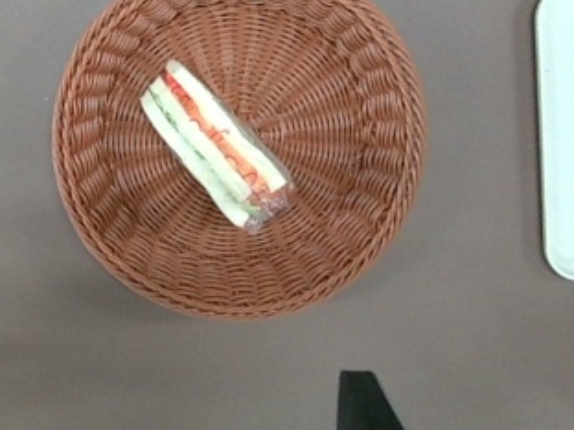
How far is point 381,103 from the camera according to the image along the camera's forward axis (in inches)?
23.02

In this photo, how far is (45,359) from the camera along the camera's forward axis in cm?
63.1

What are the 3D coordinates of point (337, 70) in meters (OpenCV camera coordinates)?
(0.040, -0.120, 0.592)

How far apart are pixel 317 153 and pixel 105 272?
0.211 meters

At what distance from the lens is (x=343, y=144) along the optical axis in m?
0.609

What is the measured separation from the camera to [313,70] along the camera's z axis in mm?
590

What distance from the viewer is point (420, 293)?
66.8 cm

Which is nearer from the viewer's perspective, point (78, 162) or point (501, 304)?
point (78, 162)

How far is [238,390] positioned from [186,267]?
0.450ft

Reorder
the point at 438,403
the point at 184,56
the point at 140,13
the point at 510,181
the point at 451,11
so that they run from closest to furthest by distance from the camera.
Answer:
the point at 140,13
the point at 184,56
the point at 451,11
the point at 510,181
the point at 438,403

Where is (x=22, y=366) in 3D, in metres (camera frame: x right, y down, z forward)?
(-0.238, 0.137, 0.629)

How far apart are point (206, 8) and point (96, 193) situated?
0.175 m

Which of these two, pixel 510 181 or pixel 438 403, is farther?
pixel 438 403

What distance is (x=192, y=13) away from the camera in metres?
0.560

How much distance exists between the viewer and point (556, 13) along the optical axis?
0.620 meters

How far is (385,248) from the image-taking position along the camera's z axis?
0.594 meters

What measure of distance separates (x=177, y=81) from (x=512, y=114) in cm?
29.4

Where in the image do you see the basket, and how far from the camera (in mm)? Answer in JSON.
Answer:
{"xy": [127, 217], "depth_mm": 590}
